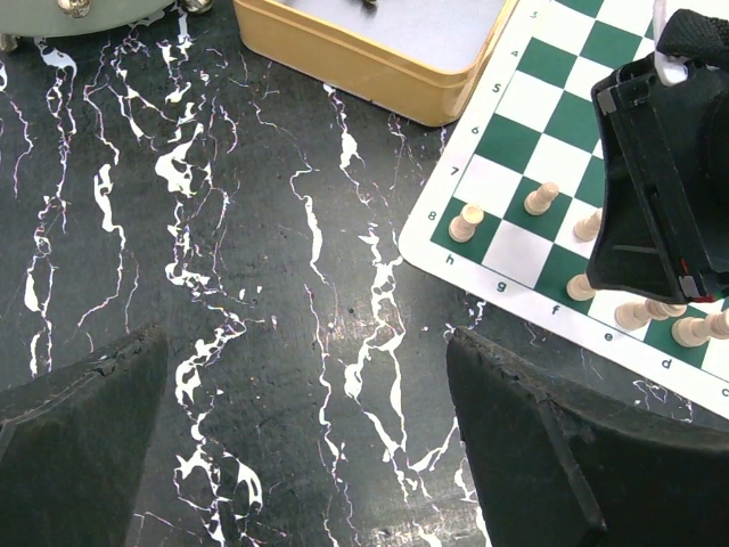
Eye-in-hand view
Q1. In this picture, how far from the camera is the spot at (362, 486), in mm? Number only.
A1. 297

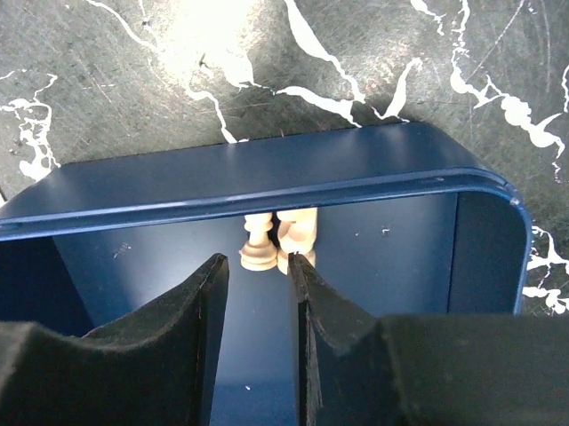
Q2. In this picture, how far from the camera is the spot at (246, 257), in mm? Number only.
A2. 164

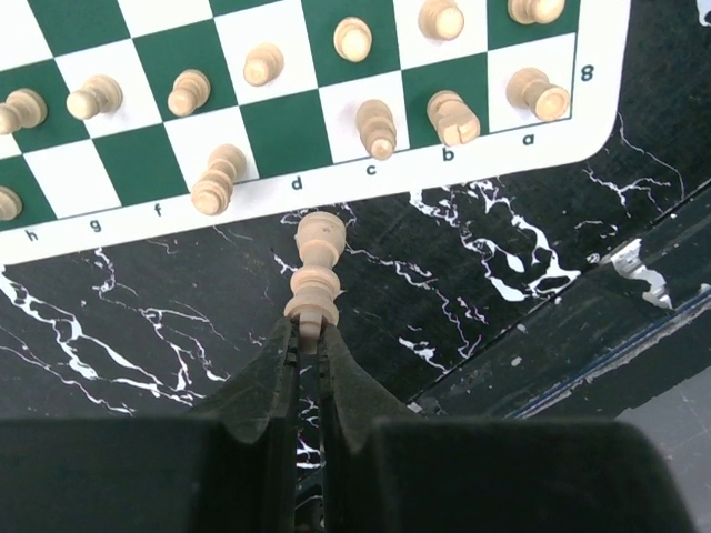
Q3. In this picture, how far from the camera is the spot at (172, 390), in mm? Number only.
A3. 316

